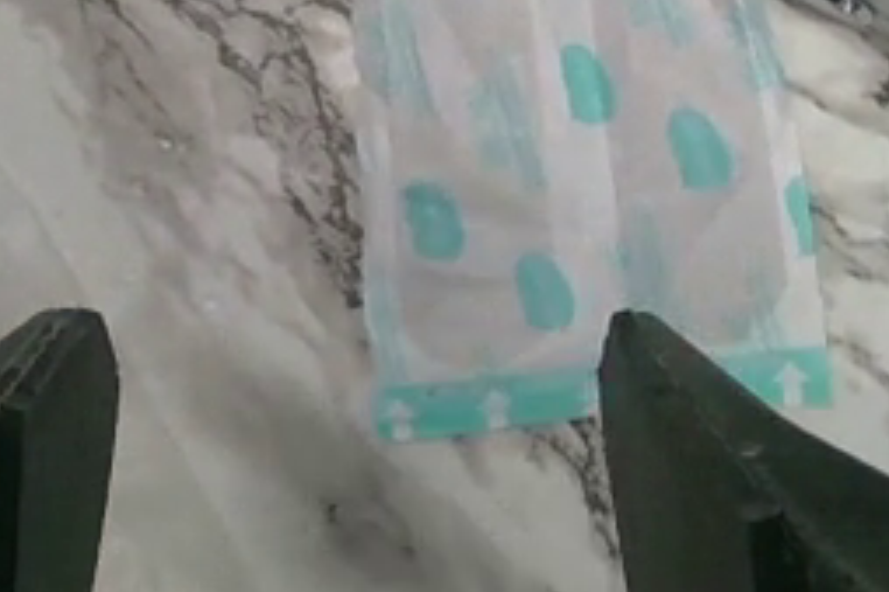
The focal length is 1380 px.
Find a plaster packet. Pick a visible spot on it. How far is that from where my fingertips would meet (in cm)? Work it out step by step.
Where the fingertips would meet: at (348, 348), depth ≈ 14.9 cm
Plaster packet: at (575, 96), depth ≈ 20.0 cm
Forward = object depth - fingertip depth = 20.0 - 14.9 = 5.1 cm
Right of the fingertips ≈ 3.1 cm
Down from the fingertips ≈ -3.0 cm
Straight-line distance = √(forward² + right² + down²) = √(5.1² + 3.1² + (-3.0)²) = 6.7 cm
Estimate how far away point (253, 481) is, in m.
0.206
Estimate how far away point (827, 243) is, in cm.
19.7
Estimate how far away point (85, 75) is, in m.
0.214
